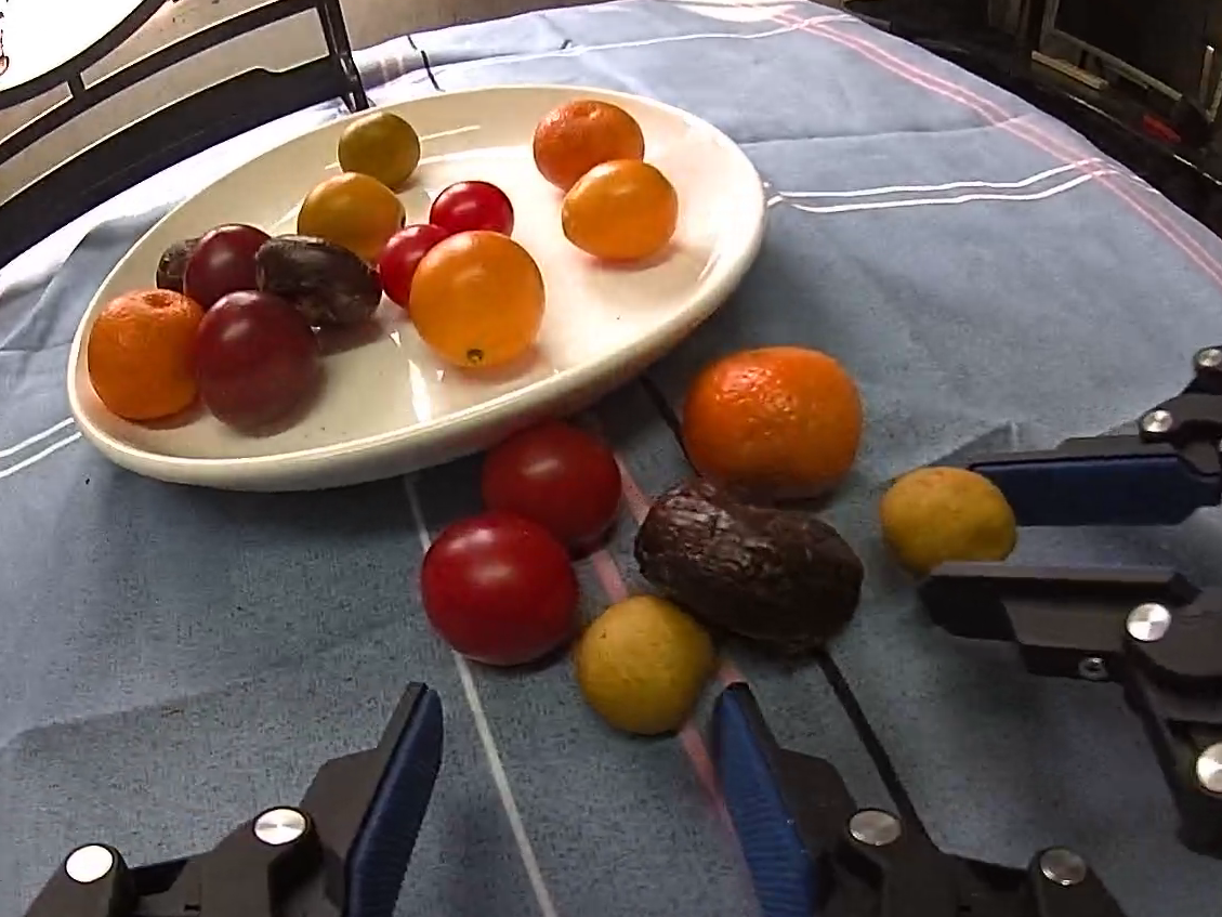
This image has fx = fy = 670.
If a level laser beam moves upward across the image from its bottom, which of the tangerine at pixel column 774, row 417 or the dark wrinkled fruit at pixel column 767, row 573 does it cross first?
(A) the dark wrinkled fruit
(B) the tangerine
(A) the dark wrinkled fruit
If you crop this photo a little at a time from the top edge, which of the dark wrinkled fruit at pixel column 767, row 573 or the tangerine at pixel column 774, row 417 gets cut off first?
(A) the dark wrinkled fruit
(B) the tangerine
(B) the tangerine
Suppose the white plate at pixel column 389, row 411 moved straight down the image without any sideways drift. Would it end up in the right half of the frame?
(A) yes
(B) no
(B) no
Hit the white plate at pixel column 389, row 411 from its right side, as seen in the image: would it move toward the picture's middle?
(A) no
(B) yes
(A) no
